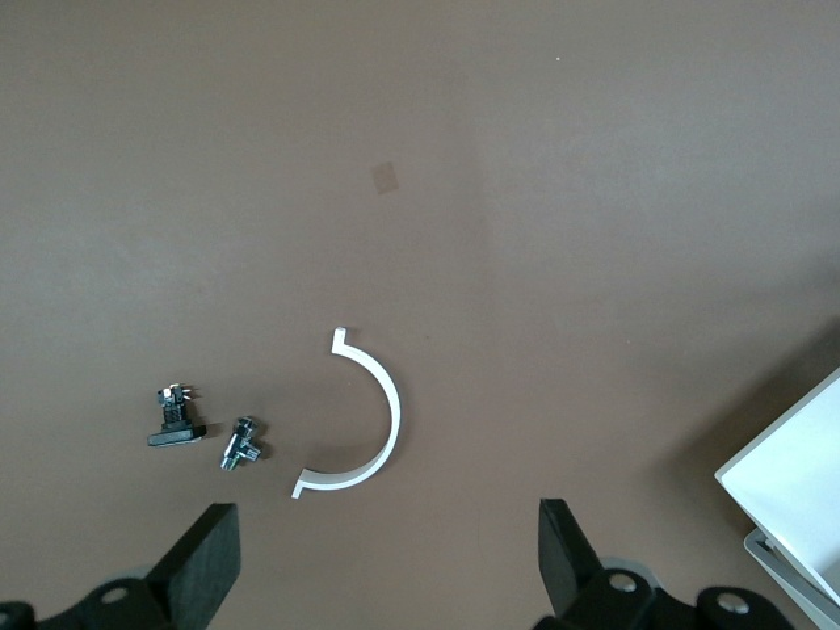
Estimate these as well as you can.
How much approach distance remains between the fingertips and the curved strip?
A: 38.8 cm
B: 157.7 cm
C: 78.2 cm
D: 19.3 cm
A
To grab the curved strip, do I steer left or right?
A: left
B: right
A
